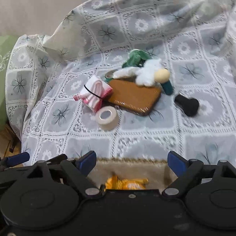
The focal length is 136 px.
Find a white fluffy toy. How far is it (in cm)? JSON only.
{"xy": [150, 71], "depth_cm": 30.9}
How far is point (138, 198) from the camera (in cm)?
5.3
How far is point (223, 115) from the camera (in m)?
0.234
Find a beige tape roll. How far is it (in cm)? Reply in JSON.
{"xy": [107, 118], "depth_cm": 27.3}
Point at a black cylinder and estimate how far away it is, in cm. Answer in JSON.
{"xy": [188, 104], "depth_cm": 24.8}
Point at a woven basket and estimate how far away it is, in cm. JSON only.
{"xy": [129, 160], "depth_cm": 21.7}
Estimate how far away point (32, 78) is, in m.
0.380
